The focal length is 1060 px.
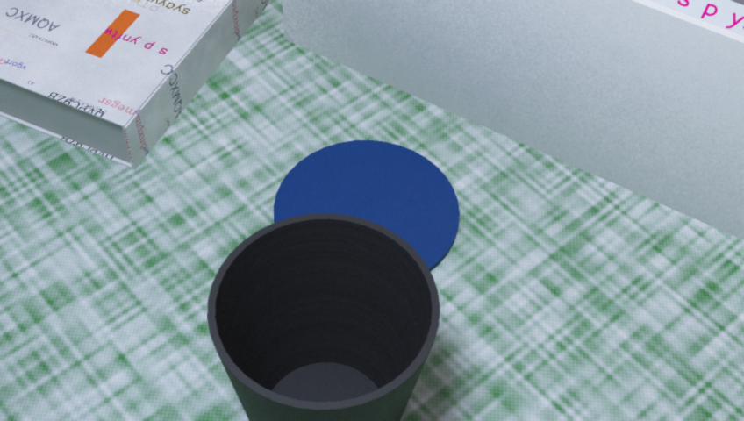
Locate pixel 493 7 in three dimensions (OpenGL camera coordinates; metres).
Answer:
(0.061, 0.102, -0.531)

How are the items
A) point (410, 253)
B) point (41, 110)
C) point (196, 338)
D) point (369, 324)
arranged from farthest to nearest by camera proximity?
point (41, 110) → point (196, 338) → point (369, 324) → point (410, 253)

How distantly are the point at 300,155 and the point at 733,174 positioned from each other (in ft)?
0.738

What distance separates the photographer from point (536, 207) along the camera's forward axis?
562mm

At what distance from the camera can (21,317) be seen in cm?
51.1

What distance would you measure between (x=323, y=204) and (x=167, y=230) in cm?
8.1

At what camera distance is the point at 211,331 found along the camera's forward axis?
397 millimetres

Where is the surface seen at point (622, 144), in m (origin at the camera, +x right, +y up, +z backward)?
(0.130, 0.034, -0.550)

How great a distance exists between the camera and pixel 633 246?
54.8cm

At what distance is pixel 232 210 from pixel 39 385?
0.132 meters

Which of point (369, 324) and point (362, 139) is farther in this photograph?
point (362, 139)

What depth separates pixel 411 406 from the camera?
1.600 ft

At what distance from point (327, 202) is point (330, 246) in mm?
114

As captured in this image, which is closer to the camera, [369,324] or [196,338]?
[369,324]

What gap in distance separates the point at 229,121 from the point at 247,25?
0.076m

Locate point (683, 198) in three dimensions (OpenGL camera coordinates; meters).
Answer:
(0.162, 0.006, -0.554)

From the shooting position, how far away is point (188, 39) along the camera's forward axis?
0.584 meters

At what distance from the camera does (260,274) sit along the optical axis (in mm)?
438

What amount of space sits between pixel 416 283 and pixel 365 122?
190mm

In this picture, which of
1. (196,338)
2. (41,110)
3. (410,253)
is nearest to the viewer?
(410,253)

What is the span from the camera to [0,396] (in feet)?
1.592

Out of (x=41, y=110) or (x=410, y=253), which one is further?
(x=41, y=110)

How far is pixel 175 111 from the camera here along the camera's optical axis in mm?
589
